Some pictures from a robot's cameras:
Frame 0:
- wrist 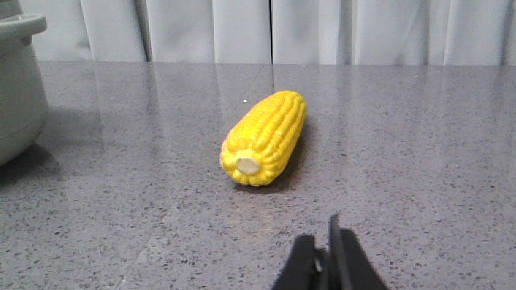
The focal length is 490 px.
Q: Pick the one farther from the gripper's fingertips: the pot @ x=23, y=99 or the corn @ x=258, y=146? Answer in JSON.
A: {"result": "pot"}
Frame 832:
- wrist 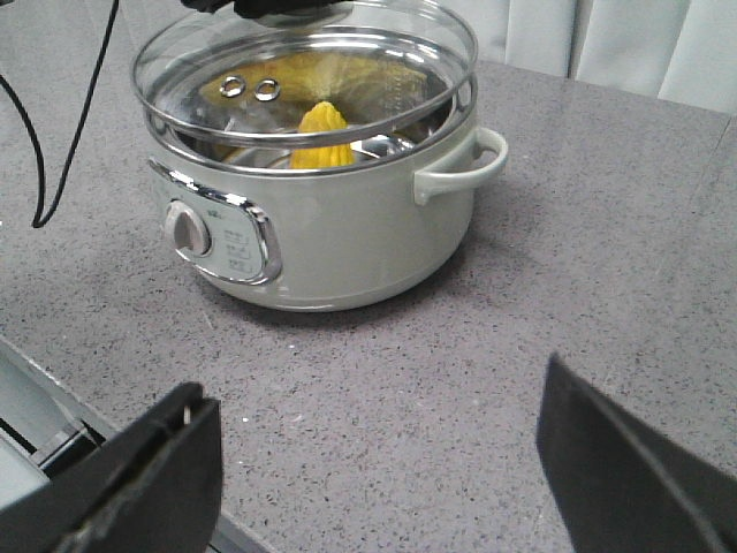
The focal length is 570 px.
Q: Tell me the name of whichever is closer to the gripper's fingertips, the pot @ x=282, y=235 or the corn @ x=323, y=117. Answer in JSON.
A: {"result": "pot"}
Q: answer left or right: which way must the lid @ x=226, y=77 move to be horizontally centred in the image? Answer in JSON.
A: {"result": "right"}
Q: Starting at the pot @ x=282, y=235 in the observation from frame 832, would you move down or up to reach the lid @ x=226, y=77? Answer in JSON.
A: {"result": "up"}
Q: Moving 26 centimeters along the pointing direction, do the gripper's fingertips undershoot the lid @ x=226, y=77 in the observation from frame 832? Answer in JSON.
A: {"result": true}
